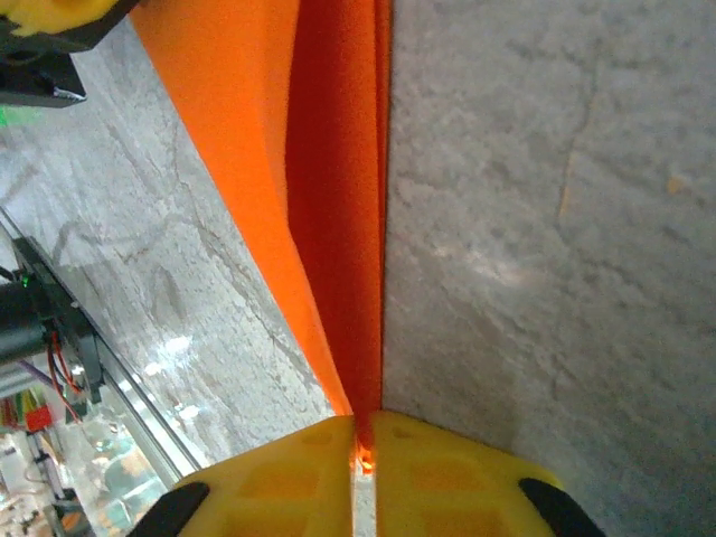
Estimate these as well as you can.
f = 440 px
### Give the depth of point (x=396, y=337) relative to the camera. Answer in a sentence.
I'd estimate 8.3 cm.

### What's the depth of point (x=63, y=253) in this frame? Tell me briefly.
Estimated at 29.3 cm.

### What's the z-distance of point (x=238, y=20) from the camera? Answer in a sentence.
Its depth is about 8.8 cm.

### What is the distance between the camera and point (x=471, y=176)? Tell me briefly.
Somewhere near 6.3 cm.

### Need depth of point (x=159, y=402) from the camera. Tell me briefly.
Roughly 22.0 cm from the viewpoint.

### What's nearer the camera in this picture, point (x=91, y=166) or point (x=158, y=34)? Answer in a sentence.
Point (x=158, y=34) sits closer.

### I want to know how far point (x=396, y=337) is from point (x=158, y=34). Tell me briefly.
Somewhere around 10.1 cm.

